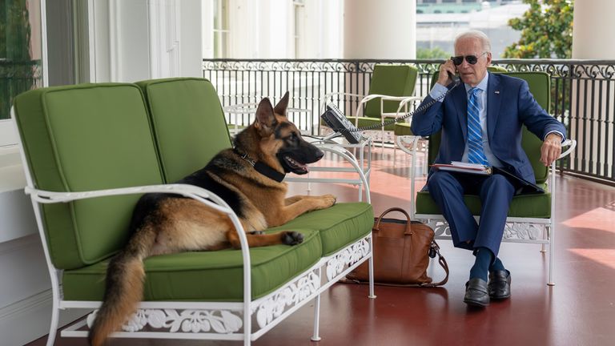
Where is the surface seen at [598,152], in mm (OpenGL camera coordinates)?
(2627, 184, -7625)

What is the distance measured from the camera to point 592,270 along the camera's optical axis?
442 cm

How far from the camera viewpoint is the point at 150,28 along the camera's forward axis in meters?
4.19

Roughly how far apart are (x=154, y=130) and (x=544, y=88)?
7.47 feet

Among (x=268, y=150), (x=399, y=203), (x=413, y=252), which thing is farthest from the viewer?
(x=399, y=203)

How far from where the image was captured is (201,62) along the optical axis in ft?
15.5

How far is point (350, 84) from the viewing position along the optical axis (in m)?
11.3

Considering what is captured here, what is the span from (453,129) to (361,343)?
1386 mm

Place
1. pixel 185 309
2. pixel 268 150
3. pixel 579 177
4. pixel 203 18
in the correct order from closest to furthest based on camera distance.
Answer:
pixel 185 309
pixel 268 150
pixel 579 177
pixel 203 18

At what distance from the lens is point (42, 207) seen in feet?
8.76

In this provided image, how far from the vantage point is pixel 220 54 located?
42.6 feet

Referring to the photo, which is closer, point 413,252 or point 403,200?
point 413,252

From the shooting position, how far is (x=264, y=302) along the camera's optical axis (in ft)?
8.38

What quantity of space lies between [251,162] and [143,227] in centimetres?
62

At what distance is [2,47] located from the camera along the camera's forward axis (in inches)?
144

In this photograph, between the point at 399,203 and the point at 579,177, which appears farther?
the point at 579,177

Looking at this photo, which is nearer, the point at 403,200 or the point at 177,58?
the point at 177,58

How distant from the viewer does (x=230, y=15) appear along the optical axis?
519 inches

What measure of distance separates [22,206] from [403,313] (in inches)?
64.3

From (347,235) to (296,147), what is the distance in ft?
1.33

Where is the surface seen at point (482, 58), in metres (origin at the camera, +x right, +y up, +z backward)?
(0.85, 0.56, -4.10)

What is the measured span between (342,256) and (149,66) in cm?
155

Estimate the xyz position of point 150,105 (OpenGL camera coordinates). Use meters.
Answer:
(-0.60, 0.26, -3.22)
